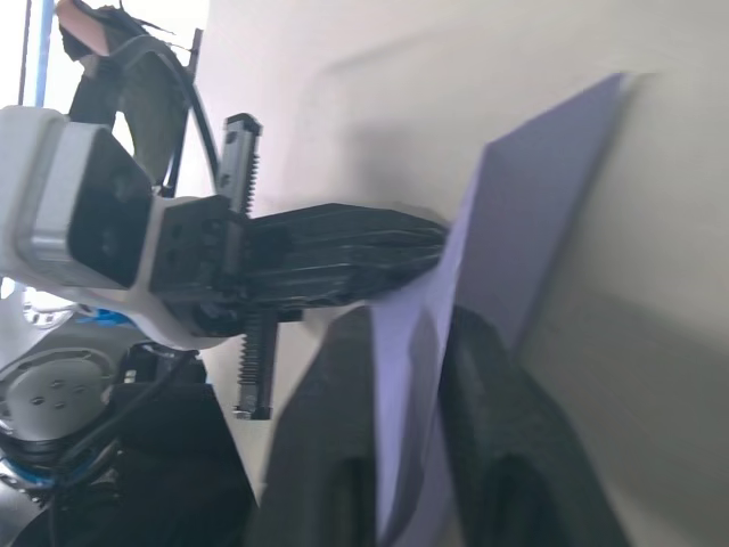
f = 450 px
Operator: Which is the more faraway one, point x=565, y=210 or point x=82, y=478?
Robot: point x=82, y=478
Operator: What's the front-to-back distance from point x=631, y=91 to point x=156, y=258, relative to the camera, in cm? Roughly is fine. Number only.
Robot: 4
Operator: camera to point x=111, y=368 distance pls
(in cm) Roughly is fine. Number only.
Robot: 30
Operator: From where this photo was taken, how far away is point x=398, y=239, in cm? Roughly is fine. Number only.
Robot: 14
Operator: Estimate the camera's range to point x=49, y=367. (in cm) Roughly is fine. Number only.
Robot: 28
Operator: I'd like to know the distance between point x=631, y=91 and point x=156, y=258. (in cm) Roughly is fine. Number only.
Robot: 15
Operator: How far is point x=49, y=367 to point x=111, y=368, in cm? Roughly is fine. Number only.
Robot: 4
